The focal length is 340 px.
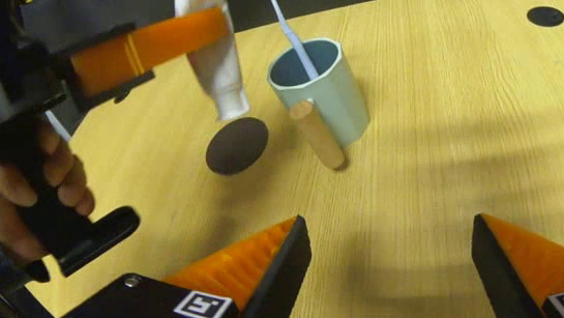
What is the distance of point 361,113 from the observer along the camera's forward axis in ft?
1.020

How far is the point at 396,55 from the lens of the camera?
14.31 inches

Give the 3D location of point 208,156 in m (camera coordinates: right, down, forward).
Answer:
(-0.092, 0.001, 0.411)

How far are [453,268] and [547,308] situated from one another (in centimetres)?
15.6

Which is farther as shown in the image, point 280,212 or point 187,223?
point 187,223

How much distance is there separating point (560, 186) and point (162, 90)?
1.998ft

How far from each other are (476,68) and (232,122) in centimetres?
30.7

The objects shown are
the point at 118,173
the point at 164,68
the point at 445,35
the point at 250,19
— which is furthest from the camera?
the point at 164,68

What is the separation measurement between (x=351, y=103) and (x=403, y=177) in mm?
90

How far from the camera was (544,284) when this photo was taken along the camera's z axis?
0.077 m

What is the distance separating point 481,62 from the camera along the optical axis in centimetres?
29.4

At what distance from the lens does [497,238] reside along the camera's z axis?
0.112 meters

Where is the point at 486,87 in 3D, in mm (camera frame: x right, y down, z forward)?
(201, -74, 275)

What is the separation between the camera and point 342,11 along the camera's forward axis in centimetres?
47.4

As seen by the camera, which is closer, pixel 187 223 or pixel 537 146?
pixel 537 146

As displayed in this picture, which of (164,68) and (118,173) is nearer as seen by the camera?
(118,173)

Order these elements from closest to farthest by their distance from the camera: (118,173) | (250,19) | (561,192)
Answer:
(561,192) → (118,173) → (250,19)

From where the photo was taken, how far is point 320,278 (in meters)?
0.255

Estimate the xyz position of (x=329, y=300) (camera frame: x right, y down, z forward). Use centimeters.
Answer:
(2.7, 12.8, 24.0)

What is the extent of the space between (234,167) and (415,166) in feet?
0.658

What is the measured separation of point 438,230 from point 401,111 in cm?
14.6

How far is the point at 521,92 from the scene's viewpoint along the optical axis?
9.90 inches

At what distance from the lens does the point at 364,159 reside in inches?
11.91
